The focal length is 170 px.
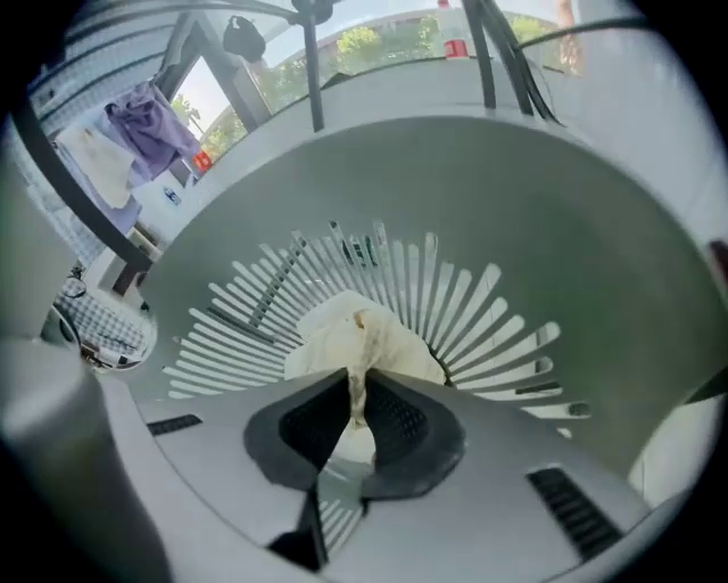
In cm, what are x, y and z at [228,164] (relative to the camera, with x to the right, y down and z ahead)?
(-46.8, -42.9, 43.3)

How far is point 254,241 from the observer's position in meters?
0.153

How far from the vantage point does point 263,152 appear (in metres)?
0.393

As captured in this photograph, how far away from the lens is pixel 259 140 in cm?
36.2

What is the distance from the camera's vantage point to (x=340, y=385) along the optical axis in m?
0.092

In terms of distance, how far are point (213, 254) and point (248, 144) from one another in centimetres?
49.8

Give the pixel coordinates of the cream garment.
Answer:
[361, 323]

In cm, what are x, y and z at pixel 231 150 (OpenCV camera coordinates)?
(-42.3, -44.2, 38.8)

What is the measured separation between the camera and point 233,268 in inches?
6.46

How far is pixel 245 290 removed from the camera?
7.53 inches

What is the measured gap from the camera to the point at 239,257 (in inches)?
6.28

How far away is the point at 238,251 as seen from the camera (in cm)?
15.3
